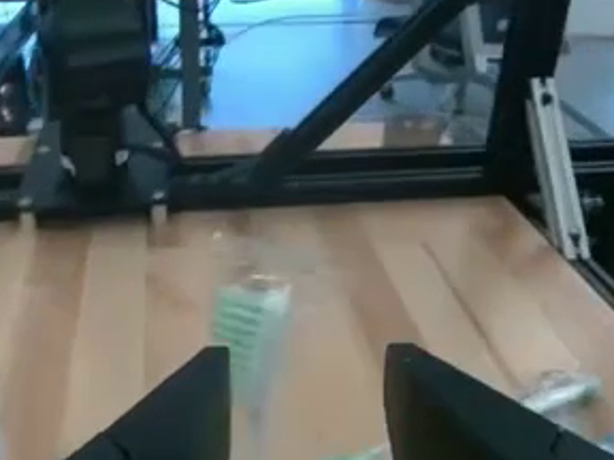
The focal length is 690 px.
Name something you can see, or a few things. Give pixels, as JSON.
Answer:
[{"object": "clear-wrapped toothbrush", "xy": [252, 320]}]

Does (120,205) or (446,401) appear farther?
(120,205)

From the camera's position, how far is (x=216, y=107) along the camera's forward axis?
2851mm

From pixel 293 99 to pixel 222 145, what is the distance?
7.584 ft

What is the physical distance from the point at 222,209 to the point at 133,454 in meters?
0.532

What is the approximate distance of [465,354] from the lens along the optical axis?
440mm

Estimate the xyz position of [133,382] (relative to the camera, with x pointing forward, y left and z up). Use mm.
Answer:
(401, 104, -90)

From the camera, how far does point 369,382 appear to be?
16.25 inches

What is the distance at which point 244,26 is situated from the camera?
3854 millimetres

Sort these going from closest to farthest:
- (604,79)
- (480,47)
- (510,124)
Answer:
1. (510,124)
2. (480,47)
3. (604,79)

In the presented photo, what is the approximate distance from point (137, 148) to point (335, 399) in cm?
28.0

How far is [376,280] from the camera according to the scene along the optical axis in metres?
0.510

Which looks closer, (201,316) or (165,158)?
(201,316)

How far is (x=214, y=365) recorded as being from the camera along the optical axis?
0.095 meters

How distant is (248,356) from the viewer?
0.148m

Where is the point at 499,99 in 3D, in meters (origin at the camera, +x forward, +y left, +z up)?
(0.604, -0.162, 0.111)

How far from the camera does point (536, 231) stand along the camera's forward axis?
58.8 centimetres

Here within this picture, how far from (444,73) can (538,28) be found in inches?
74.81
